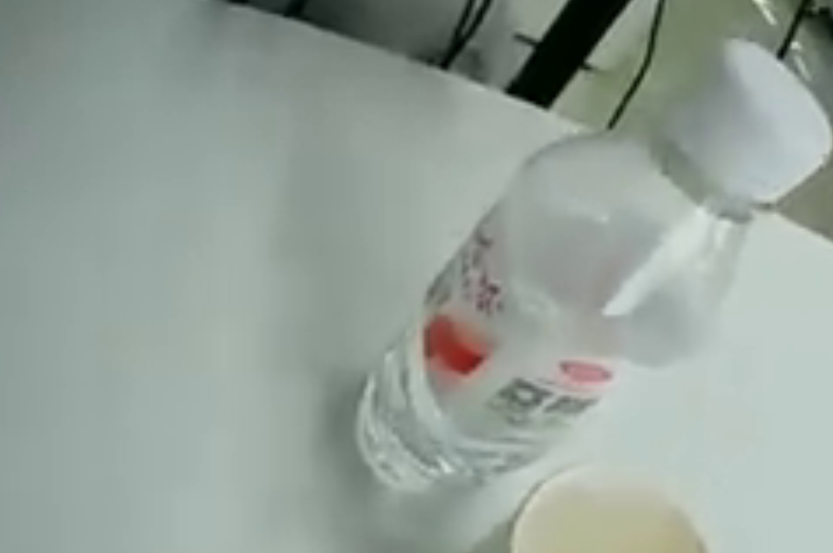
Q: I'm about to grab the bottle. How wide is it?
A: I'd estimate 5.4 centimetres.
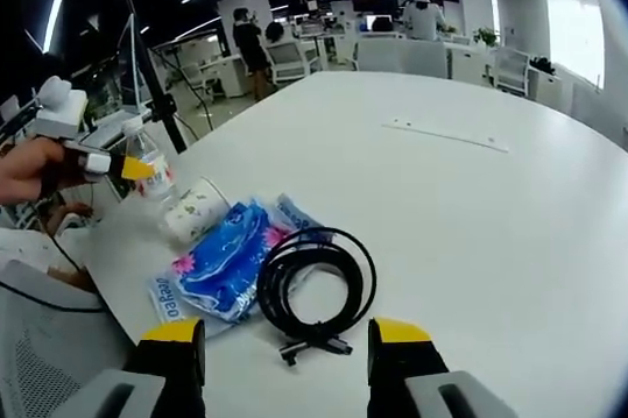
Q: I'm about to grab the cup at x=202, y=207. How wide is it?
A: I'd estimate 5.9 centimetres.
